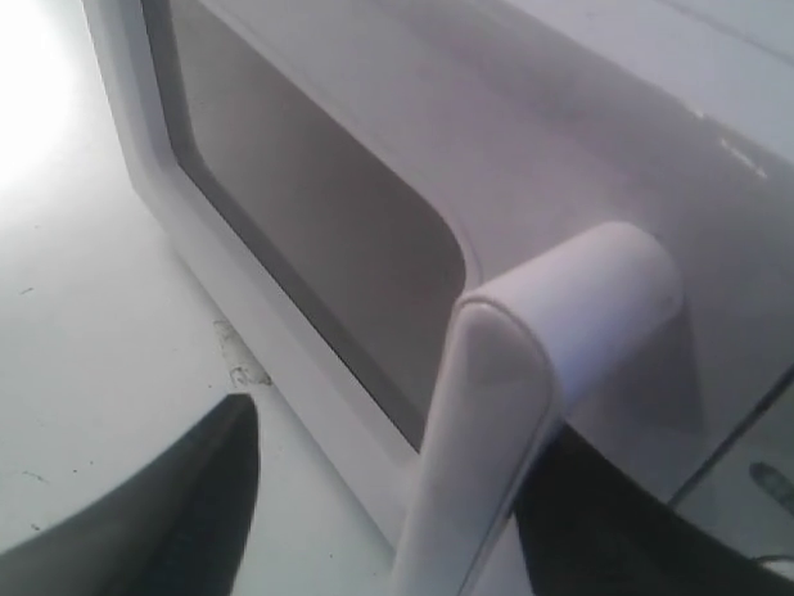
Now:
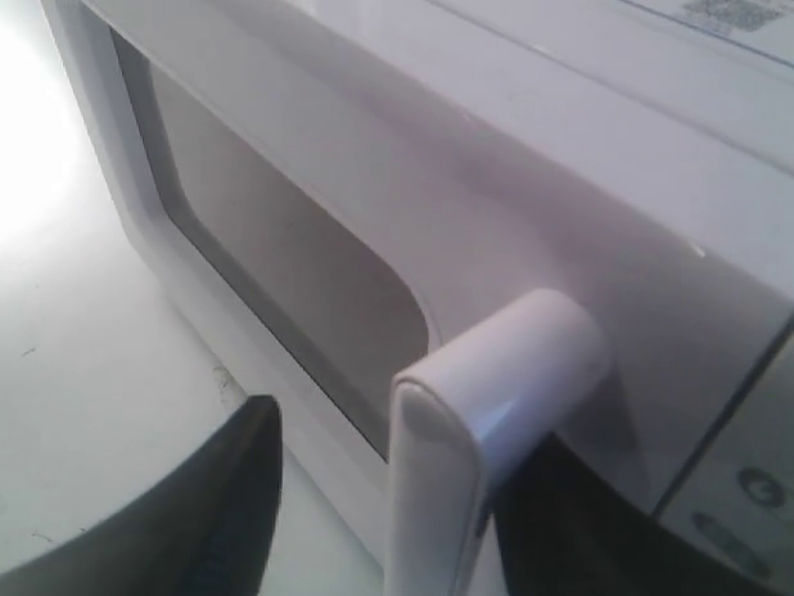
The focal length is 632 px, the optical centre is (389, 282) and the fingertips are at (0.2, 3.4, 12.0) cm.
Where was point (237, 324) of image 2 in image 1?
[243, 273]
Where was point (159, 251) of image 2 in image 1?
[168, 199]
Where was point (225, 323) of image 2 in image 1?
[231, 271]
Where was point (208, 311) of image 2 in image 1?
[215, 259]
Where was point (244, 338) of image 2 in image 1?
[251, 288]
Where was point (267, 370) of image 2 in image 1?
[274, 324]
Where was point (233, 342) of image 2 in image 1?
[238, 292]
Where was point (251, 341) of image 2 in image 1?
[257, 290]
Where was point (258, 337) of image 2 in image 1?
[265, 286]
